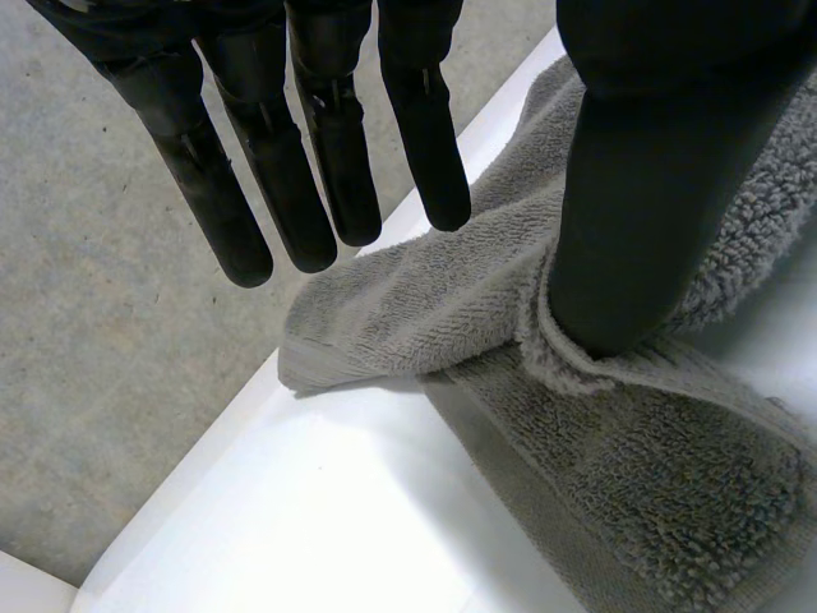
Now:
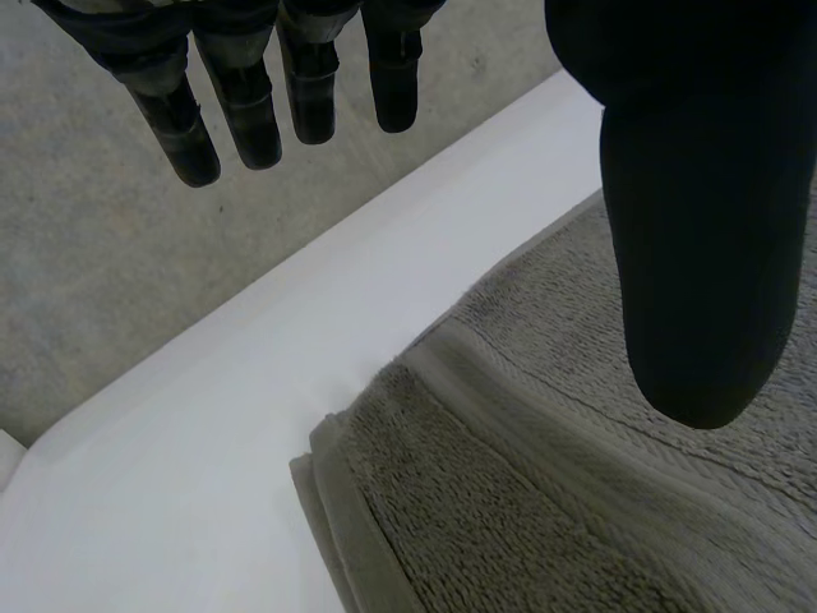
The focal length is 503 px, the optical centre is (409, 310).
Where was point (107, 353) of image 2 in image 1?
[137, 469]
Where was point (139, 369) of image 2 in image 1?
[171, 479]
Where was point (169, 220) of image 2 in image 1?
[166, 323]
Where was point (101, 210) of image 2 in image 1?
[99, 331]
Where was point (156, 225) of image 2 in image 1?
[155, 332]
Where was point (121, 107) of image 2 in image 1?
[96, 229]
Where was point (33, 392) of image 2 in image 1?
[74, 528]
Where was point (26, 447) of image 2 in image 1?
[77, 586]
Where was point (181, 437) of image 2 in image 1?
[205, 547]
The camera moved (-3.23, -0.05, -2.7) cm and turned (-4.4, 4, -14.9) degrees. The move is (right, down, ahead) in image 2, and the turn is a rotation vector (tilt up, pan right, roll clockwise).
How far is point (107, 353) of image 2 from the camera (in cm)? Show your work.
In image 1: (137, 469)
Lens distortion: small
Corrected for the turn = (137, 469) rotated by (4.4, -4, 14.9) degrees = (67, 353)
Disparity in x = 67 − 107 = -40 px
Pixels from centre = 67 − 409 = -342 px
Depth = (focal length × move right − pixels from centre × move ahead) / disparity = (503 × (-3.23) − (-342) × (-2.7)) / (-40) = (-1624.69 − 923.4) / (-40) = -2548.09 / (-40) = 63.7 cm
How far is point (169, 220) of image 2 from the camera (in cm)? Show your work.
In image 1: (166, 323)
Lens distortion: small
Corrected for the turn = (166, 323) rotated by (4.4, -4, 14.9) degrees = (130, 214)
Disparity in x = 130 − 169 = -39 px
Pixels from centre = 130 − 409 = -279 px
Depth = (focal length × move right − pixels from centre × move ahead) / disparity = (503 × (-3.23) − (-279) × (-2.7)) / (-39) = (-1624.69 − 753.3) / (-39) = -2377.99 / (-39) = 61.0 cm
